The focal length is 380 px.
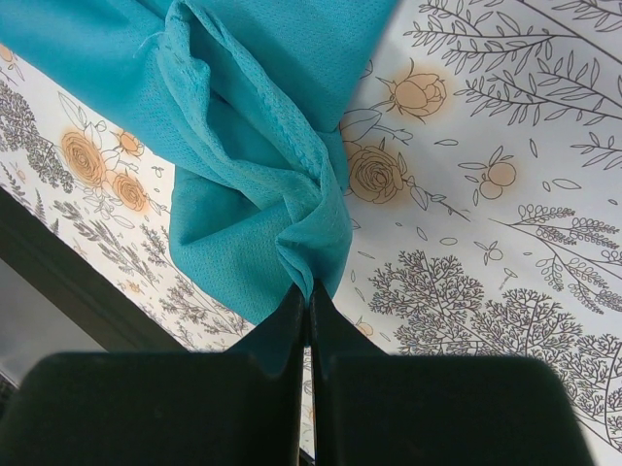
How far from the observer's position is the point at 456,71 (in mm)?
137

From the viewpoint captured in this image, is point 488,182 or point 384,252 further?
point 384,252

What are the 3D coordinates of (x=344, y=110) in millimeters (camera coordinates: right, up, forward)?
(14, 53, 160)

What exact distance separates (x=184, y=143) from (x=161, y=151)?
0.053 feet

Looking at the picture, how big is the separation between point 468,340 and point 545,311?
0.132ft

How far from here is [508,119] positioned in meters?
0.137

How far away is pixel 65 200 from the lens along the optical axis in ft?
0.969

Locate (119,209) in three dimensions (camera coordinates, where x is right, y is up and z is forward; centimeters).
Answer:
(-13.7, 2.0, 27.0)

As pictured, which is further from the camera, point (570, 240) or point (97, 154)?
point (97, 154)

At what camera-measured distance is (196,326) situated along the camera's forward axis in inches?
11.92

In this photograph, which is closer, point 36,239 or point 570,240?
point 570,240

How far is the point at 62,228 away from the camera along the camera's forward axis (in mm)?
320

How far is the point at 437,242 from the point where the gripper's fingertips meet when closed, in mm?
66

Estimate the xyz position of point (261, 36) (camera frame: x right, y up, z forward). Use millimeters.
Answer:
(-20, 80, 151)

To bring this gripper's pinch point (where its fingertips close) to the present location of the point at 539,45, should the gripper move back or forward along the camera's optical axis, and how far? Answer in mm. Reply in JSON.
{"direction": "back", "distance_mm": 27}

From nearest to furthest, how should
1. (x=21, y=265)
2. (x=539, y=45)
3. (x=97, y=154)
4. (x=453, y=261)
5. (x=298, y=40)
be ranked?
(x=539, y=45), (x=298, y=40), (x=453, y=261), (x=97, y=154), (x=21, y=265)

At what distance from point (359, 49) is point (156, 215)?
174 millimetres

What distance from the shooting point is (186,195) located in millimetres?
177

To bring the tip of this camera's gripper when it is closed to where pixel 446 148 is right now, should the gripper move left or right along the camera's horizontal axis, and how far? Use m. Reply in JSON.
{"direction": "right", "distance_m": 0.055}

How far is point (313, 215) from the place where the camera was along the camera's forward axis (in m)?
0.133

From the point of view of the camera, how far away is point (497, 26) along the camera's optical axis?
0.125 metres

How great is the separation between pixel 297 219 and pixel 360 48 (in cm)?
6.9

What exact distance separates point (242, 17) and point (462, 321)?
170 mm

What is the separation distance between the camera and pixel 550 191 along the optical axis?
143mm

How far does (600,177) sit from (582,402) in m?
0.115

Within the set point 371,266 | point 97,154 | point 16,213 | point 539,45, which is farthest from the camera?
point 16,213

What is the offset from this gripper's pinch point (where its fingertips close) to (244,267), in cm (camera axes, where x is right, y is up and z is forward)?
(-2.5, 0.7, 0.3)
